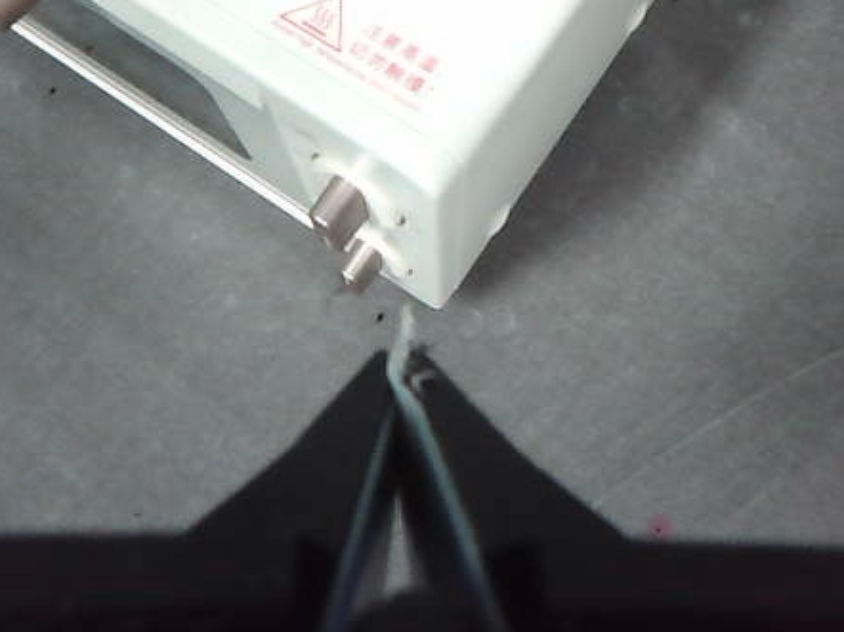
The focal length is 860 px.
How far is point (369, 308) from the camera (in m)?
0.424
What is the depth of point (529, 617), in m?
0.061
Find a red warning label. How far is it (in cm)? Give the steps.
Location: (317, 18)
Edge pixels: (285, 22), (340, 22)
Apparent span = 340 - 285 = 55 px
Actual span ≈ 1.6 cm
Depth = focal length · actual span / apparent span = 860 · 1.6 / 55 = 25.0 cm
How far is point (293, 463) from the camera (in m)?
0.093
